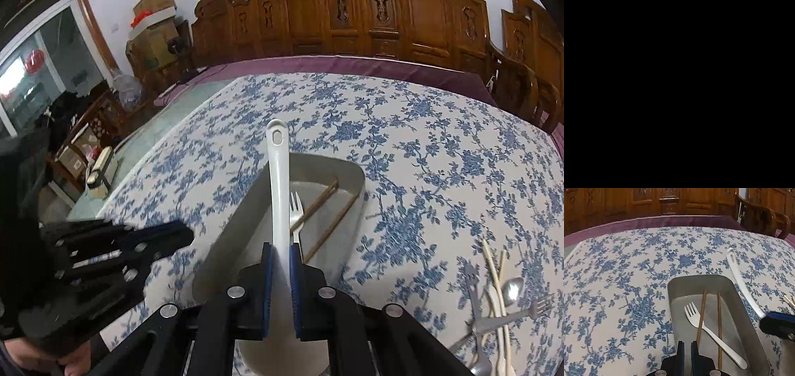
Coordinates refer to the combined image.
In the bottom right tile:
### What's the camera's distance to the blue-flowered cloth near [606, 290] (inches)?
12.4 in from the camera.

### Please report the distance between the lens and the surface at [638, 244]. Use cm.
Around 48.4 cm.

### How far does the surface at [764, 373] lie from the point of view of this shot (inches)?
I'd say 5.8 in.

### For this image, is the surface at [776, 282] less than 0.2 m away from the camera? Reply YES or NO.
NO

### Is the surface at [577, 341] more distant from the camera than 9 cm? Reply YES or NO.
YES

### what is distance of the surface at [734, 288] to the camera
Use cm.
Looks like 25.1 cm.

